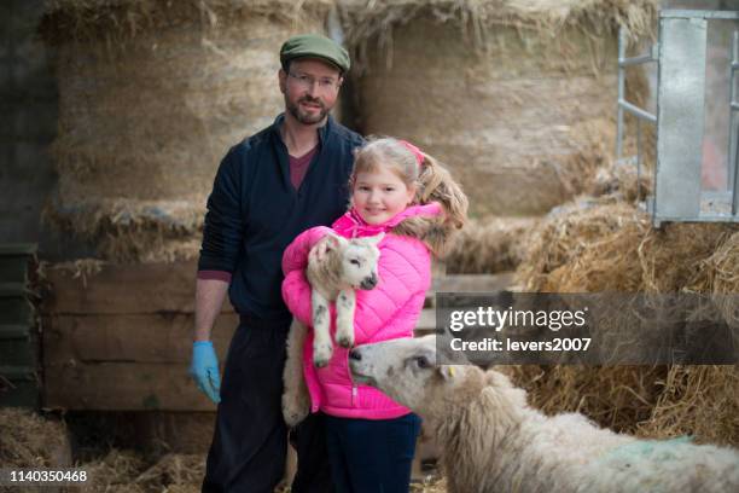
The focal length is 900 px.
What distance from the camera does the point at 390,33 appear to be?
18.2ft

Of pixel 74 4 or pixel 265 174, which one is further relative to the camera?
pixel 74 4

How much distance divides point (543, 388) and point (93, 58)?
302cm

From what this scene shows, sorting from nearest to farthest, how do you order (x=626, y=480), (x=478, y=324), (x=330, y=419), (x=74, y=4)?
(x=626, y=480) < (x=330, y=419) < (x=478, y=324) < (x=74, y=4)

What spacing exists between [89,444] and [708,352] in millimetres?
3298

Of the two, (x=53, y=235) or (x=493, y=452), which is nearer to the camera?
(x=493, y=452)

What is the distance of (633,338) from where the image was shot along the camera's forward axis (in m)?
4.05

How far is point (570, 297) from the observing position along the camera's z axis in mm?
4250

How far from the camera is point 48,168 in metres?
6.62

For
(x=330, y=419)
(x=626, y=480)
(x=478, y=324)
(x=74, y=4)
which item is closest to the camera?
(x=626, y=480)

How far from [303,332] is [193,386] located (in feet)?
6.64

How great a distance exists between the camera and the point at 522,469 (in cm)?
261

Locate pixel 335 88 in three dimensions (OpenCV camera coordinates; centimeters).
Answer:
(-12, -55, 313)

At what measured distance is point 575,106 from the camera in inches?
219

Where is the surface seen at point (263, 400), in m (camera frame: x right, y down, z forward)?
(-0.37, 0.54, 3.16)

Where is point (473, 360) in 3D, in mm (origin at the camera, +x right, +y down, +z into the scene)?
(378, 413, 3262)

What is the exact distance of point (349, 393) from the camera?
111 inches

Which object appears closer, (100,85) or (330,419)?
(330,419)

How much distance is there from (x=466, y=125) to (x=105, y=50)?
2170 millimetres

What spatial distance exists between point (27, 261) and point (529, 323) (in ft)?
8.61

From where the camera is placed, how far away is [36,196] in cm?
666

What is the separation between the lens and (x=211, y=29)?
496 cm

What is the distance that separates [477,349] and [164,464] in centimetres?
234
